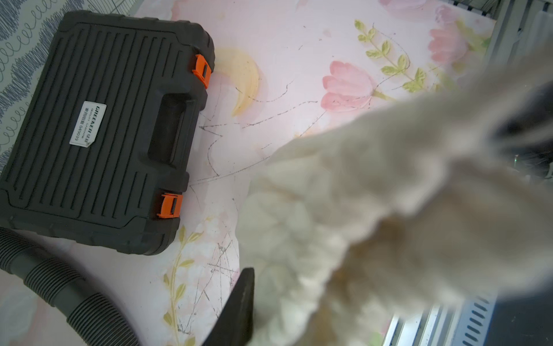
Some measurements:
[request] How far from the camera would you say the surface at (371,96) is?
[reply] It's roughly 375 mm from the lens.
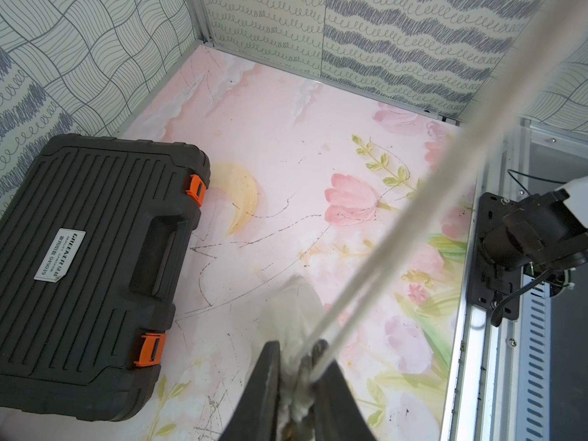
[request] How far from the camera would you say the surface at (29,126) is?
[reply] It's roughly 409 mm from the lens.
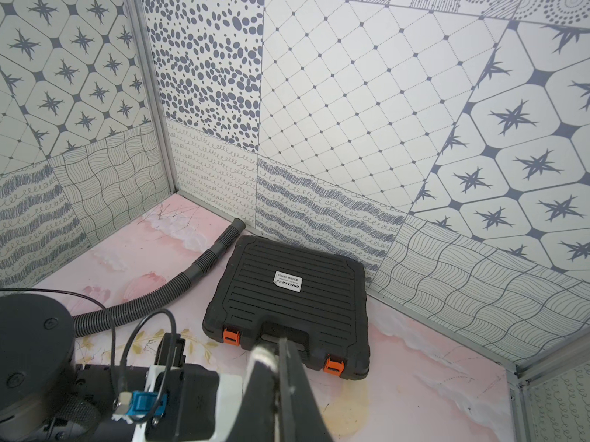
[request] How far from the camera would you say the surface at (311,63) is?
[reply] It's roughly 514 mm from the lens.
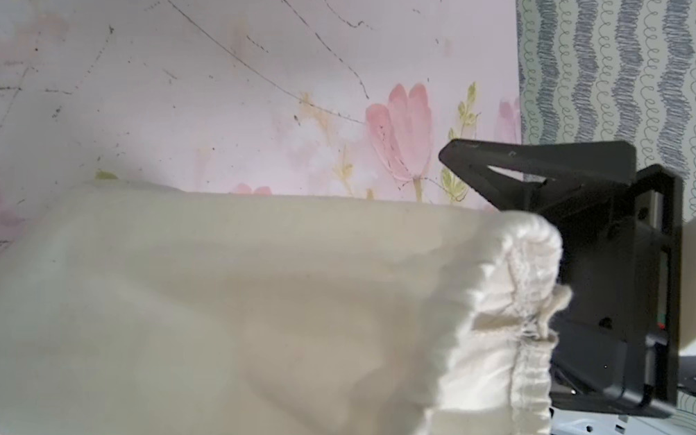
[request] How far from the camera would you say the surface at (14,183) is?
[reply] It's roughly 290 mm from the lens.
